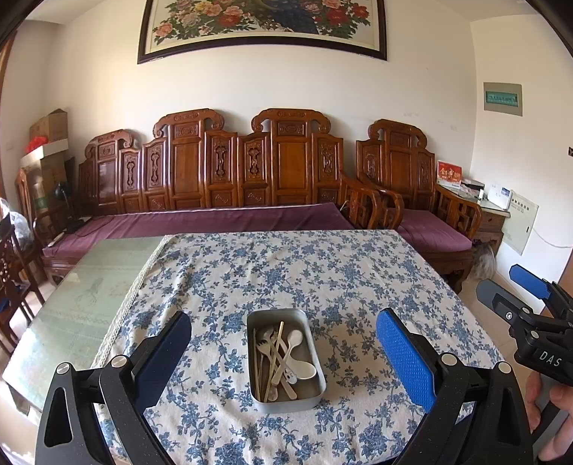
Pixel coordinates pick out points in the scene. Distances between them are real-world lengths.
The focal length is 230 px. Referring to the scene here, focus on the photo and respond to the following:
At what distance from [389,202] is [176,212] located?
4.284 ft

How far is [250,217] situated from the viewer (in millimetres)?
1332

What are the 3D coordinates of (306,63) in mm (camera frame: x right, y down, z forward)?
(141, -1164, 1271)

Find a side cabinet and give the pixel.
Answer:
[491, 213]

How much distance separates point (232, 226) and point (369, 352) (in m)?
0.962

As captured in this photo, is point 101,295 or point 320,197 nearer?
point 101,295

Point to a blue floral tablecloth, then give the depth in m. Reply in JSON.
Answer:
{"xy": [292, 277], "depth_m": 0.654}

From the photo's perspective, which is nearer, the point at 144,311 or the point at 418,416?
the point at 418,416

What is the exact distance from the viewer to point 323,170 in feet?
4.922

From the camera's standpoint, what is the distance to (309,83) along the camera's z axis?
1.337 meters

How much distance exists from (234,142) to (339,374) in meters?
1.422

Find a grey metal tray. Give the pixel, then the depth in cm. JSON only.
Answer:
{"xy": [315, 399], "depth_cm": 28.8}

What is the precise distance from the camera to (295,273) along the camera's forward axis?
0.672m

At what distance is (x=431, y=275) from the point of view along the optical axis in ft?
2.175

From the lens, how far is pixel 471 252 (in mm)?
1117

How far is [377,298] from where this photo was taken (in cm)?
57.4

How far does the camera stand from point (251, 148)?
143.4 cm

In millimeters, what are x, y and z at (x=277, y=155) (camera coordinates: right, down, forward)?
(-57, -505, 1455)

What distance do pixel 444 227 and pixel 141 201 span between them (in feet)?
6.862

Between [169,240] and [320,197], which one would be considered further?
[320,197]
